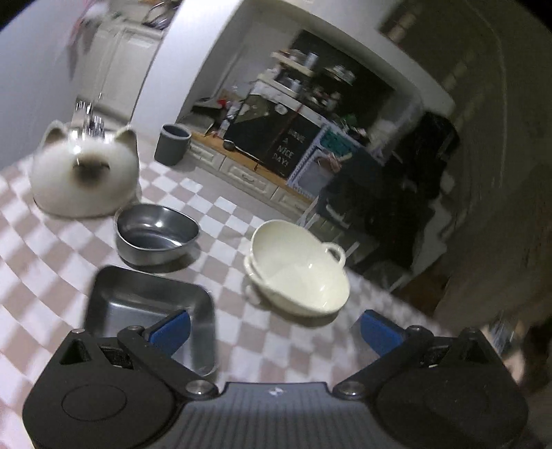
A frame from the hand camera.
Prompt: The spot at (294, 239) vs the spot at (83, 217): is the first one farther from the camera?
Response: yes

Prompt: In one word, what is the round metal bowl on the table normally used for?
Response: Mixing

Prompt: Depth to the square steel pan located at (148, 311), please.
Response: ~26.2 cm

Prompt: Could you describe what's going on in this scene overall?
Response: A black gripper with blue pads on its fingers is held over a table with a checkered covering. Several containers sit on the table, including a dark rectangular pan, a metal bowl, a white pot with handles and an animal-shaped ceramic piece. Drawers and a cluttered counter can be seen in the blurry background.

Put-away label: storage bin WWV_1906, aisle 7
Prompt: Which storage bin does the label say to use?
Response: Storage bin WWV_1906

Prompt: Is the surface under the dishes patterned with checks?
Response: Yes, it's checkered.

